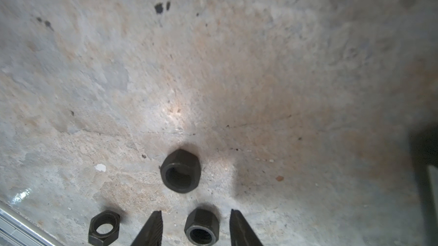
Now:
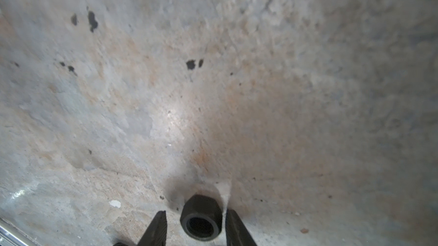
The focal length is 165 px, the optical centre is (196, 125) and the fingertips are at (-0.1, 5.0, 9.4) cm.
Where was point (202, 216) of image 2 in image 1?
[179, 168]
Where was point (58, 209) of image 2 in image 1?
[47, 180]
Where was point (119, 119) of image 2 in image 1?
[96, 75]
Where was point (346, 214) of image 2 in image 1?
[316, 156]
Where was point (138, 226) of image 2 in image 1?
[124, 190]
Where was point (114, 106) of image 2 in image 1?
[91, 60]
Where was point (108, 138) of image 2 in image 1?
[88, 96]
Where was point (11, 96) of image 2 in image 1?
out of view
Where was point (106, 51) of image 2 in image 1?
[79, 1]
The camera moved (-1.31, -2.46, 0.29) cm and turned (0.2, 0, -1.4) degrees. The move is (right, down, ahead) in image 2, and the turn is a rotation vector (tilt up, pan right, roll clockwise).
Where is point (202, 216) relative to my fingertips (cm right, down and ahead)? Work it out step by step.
Match in image 1: (179, 168)
Lens distortion: small
Corrected for the turn = (179, 168) rotated by (-0.2, 0, 1.4) degrees = (178, 168)
Parallax in y = 168 − 216 = -48 px
Pixels from centre = 168 − 125 = 43 px
Depth = (focal length × move down − pixels from centre × move ahead) / parallax = (165 × (-2.46) − 43 × 0.29) / (-48) = (-405.9 − 12.47) / (-48) = -418.37 / (-48) = 8.7 cm
Right of the camera ≈ 0.3 cm
Down from the camera ≈ 4.5 cm
From the fingertips = (right, down, depth) − fingertips = (0.3, 4.5, 8.7) − (-0.1, 5.0, 9.4) = (0.4, -0.5, -0.7) cm
Between the fingers? yes
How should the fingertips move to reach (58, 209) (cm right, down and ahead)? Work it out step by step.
Match in image 1: (47, 180)
Lens distortion: small
Corrected for the turn = (47, 180) rotated by (-0.2, 0, 1.4) degrees = (46, 177)
Parallax in y = 177 − 209 = -32 px
Pixels from centre = 177 − 125 = 52 px
Depth = (focal length × move down − pixels from centre × move ahead) / parallax = (165 × (-2.46) − 52 × 0.29) / (-32) = (-405.9 − 15.08) / (-32) = -420.98 / (-32) = 13.2 cm
Right of the camera ≈ -11.0 cm
Down from the camera ≈ 6.3 cm
From the fingertips = (right, down, depth) − fingertips = (-11.0, 6.3, 13.2) − (-0.1, 5.0, 9.4) = (-10.9, 1.3, 3.8) cm
Between the fingers? no
